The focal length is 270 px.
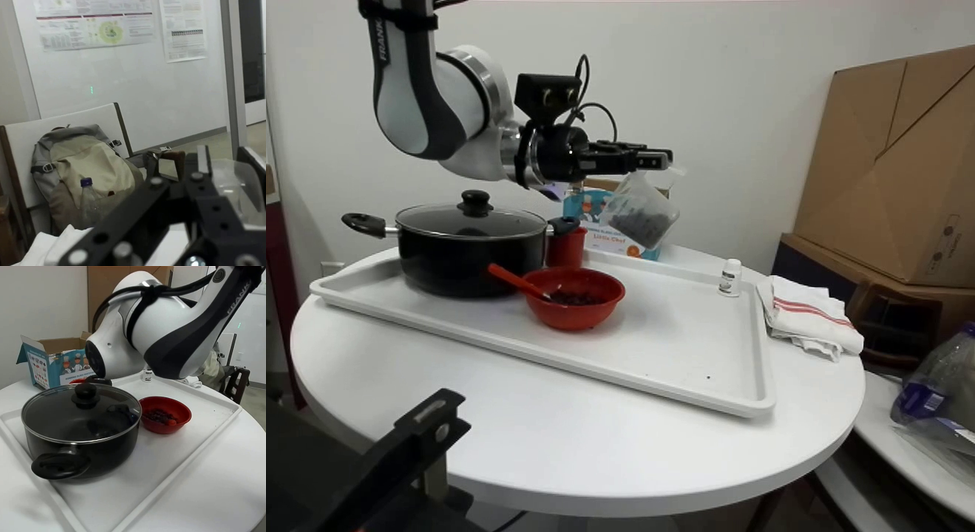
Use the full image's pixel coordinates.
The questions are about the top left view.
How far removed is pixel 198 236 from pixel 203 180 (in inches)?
1.11

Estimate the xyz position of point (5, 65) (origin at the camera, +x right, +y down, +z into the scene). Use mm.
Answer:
(-587, -318, 1375)

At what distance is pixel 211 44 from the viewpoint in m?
2.73

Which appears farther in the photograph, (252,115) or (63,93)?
(252,115)

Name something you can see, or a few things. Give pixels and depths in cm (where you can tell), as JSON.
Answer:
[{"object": "purple-capped bottle", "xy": [89, 205], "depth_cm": 88.7}, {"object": "backpack", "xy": [85, 151]}, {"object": "wall posters", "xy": [95, 31], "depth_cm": 220.7}]

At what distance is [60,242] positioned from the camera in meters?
0.51

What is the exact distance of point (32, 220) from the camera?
1.37 m

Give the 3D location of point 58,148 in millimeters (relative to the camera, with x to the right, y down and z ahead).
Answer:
(-335, 70, 1305)

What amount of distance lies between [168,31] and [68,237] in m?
2.33

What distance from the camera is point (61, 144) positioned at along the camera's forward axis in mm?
1319

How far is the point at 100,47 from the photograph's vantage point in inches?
88.87

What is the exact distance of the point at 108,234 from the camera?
9.2 cm

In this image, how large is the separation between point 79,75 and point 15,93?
841 mm

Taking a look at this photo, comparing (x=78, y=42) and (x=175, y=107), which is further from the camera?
(x=175, y=107)

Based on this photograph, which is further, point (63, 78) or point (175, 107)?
point (175, 107)

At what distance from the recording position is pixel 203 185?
116mm

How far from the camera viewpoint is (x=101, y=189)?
39.10 inches

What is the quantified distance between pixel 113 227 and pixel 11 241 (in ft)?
3.27
